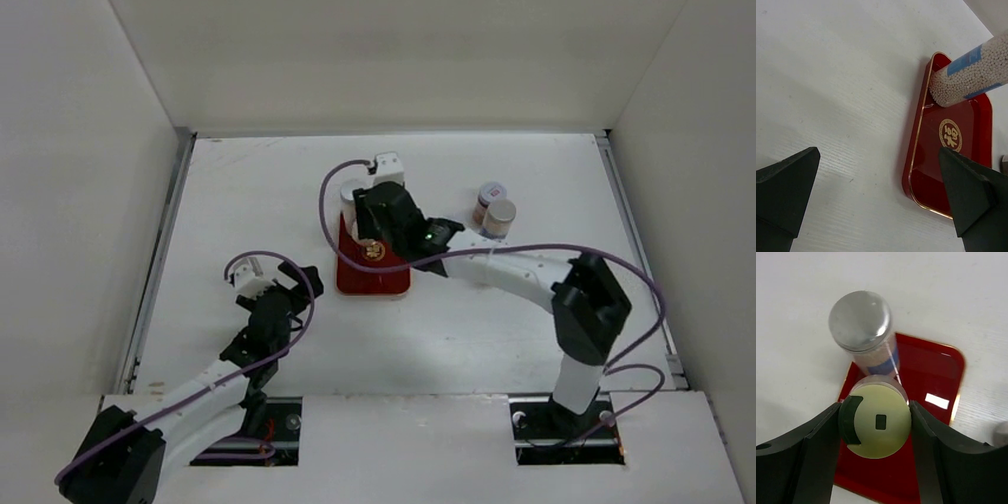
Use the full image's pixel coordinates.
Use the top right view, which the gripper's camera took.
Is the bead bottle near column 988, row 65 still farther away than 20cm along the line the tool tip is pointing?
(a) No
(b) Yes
a
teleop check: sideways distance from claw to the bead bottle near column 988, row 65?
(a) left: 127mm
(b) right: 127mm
b
